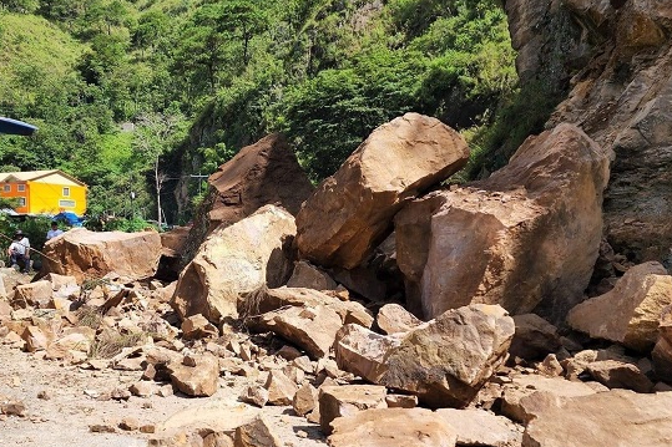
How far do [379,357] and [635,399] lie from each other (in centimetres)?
196

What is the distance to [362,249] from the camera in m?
7.90

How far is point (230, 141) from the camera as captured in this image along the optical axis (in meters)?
44.2

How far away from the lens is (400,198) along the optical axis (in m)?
7.51

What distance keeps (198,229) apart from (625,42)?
654cm

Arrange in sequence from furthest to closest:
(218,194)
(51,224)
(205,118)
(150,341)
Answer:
1. (205,118)
2. (51,224)
3. (218,194)
4. (150,341)

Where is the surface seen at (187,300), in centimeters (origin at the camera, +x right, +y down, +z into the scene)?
(-164, 85, 758)

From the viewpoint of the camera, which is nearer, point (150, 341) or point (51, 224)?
point (150, 341)

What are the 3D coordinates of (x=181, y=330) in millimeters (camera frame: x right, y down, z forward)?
(-1611, 1117, 7144)

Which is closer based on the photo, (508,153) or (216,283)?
(216,283)

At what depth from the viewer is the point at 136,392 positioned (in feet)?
16.8

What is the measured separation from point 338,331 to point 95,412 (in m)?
2.03

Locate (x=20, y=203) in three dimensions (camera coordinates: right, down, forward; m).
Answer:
(-17.11, -1.09, 36.82)

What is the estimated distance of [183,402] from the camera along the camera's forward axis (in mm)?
4986

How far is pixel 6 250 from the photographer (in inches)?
738

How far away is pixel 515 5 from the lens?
14662 millimetres

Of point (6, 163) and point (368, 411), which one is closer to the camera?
point (368, 411)

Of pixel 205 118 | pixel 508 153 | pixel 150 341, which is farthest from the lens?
pixel 205 118

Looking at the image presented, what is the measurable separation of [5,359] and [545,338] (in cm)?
486

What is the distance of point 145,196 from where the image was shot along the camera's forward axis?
4680 cm

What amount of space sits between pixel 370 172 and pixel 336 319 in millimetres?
1686

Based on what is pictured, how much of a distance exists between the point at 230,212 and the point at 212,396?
5177 mm

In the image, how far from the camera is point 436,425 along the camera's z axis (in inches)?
138
